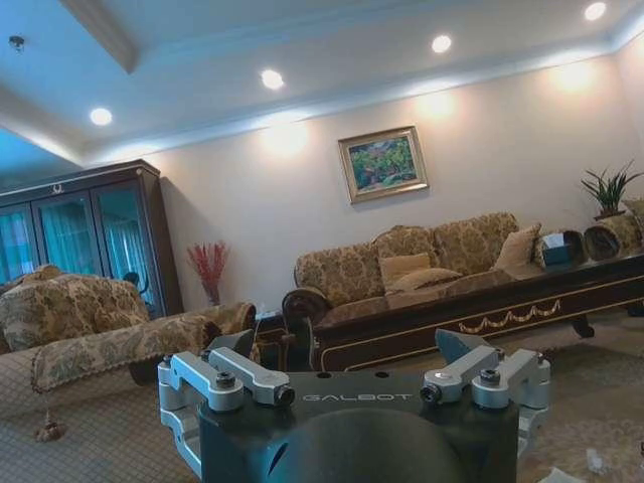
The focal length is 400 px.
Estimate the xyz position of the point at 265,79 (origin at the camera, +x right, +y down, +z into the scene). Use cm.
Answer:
(-53.5, -150.9, 357.7)

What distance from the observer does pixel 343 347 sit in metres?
1.692

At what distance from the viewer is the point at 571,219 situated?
3.929 metres

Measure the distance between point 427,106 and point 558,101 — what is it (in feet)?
4.471

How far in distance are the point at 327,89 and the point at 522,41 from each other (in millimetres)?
1988

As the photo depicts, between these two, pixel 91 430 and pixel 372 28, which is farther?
pixel 372 28

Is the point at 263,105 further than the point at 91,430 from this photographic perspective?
Yes

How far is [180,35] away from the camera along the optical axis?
291.5 cm

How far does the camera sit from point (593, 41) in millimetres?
4082

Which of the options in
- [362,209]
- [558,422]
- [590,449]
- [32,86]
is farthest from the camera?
[362,209]

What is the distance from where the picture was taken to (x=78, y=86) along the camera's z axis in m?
3.055

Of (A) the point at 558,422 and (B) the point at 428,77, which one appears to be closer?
(A) the point at 558,422

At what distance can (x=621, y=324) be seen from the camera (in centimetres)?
253.1

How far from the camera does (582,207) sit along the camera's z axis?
12.931 feet

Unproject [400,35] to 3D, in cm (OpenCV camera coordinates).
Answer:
(65.2, -179.4, 335.2)

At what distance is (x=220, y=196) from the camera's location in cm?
396.9

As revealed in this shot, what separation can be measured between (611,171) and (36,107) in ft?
17.436

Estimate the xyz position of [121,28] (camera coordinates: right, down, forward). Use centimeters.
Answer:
(-139.9, -150.4, 270.8)

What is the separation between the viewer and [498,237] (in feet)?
11.698

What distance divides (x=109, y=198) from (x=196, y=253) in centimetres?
91.3

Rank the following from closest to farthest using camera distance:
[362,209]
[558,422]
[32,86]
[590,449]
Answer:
[590,449]
[558,422]
[32,86]
[362,209]

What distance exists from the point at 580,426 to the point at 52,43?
3522 millimetres

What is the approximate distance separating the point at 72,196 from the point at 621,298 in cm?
406.3
